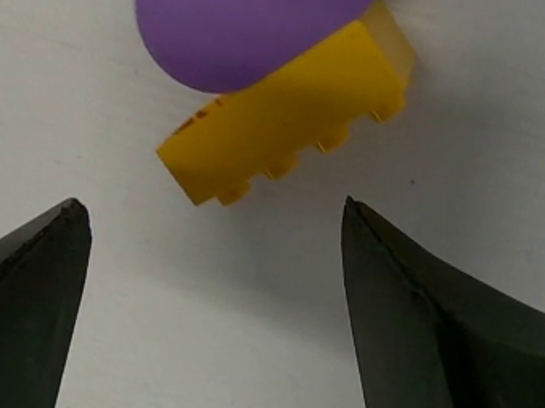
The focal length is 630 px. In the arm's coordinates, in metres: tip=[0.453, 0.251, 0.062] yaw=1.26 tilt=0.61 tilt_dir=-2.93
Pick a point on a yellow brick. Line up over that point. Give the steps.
Yellow brick: pixel (249, 132)
Going straight down, the gripper lands at: (234, 193)
Gap right in the picture ≈ 0.004 m
Gap up in the picture ≈ 0.018 m
Picture right, in the arm's axes = (cos(yaw), sin(yaw)) = (cos(1.26), sin(1.26)) = (0.306, 0.952)
Picture up, in the arm's axes = (-sin(yaw), cos(yaw)) = (-0.952, 0.306)
Move = gap right · picture right + gap up · picture up = 0.004 · (0.306, 0.952) + 0.018 · (-0.952, 0.306) = (-0.016, 0.009) m
Target = tip + move = (0.453, 0.251) + (-0.016, 0.009) = (0.437, 0.260) m
Distance to move = √((-0.016)² + 0.009²) = 0.018 m
Lined up to begin with (within 0.02 m)? 0.018 < 0.02, so yes
